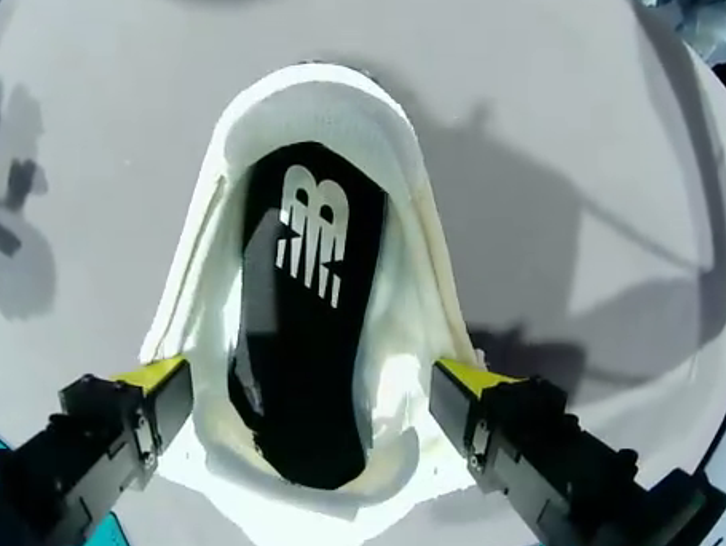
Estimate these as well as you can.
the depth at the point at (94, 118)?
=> 153 millimeters.
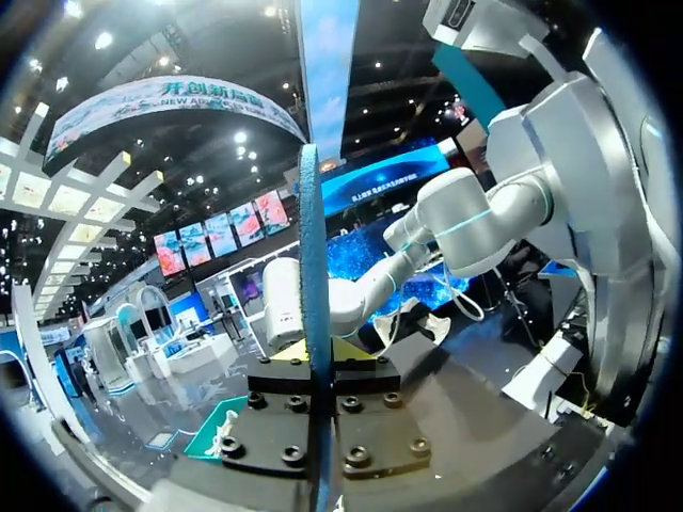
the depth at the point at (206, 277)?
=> 6391 millimeters.
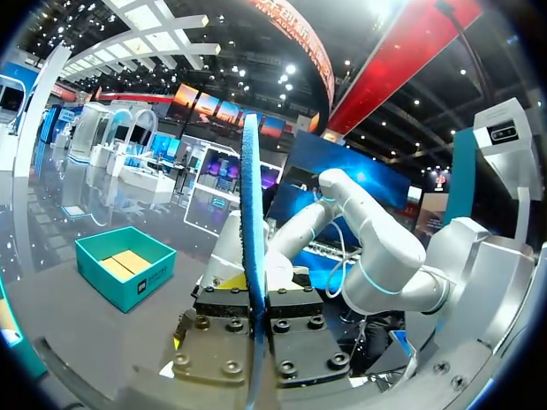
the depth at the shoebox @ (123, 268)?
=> 592 millimeters.
